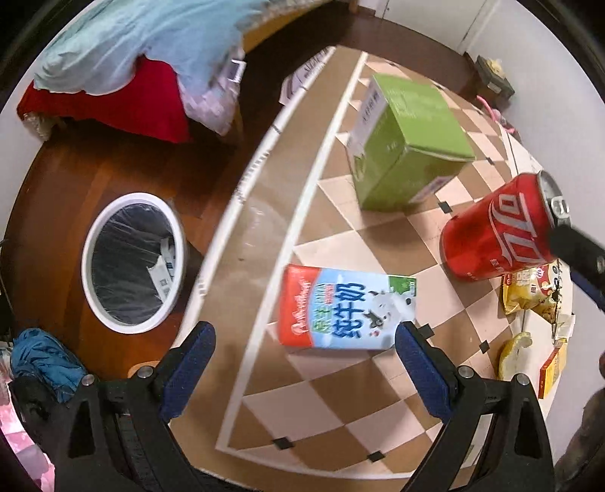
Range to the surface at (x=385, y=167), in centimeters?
13 centimeters
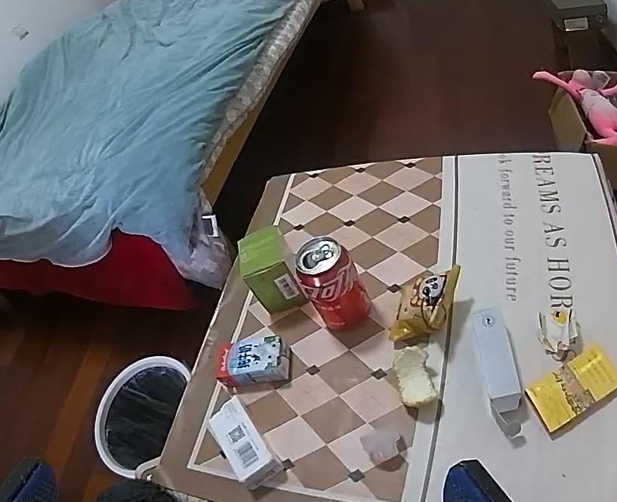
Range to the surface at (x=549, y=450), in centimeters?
39 centimeters
